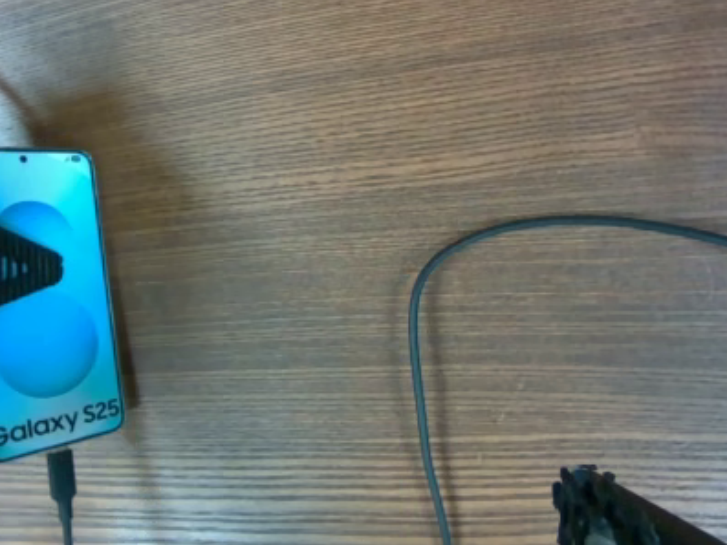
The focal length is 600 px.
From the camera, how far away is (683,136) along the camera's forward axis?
265 mm

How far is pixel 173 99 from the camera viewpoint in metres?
0.286

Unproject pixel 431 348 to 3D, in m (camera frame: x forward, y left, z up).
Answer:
(0.283, -0.030, -0.035)

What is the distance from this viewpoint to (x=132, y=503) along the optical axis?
1.009ft

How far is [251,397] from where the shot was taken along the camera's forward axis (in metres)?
0.295

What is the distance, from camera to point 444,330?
28.2 cm

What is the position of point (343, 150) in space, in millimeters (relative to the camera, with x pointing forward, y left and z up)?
(280, 10, 57)

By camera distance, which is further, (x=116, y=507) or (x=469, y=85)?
(x=116, y=507)

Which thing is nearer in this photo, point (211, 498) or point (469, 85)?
point (469, 85)

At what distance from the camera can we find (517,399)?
0.281 meters

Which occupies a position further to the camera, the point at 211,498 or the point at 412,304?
the point at 211,498

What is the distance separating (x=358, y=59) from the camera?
276 mm

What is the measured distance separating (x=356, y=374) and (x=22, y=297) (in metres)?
0.163

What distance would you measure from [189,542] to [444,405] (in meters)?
0.155

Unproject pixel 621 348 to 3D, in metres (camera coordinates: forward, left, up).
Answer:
(0.275, -0.110, -0.033)

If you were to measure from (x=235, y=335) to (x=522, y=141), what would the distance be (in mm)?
161

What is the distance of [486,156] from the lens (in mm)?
273

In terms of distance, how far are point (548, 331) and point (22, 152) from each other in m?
0.257

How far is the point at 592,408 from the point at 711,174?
0.358 ft

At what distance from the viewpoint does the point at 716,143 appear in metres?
0.264

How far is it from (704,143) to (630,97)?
0.112 feet
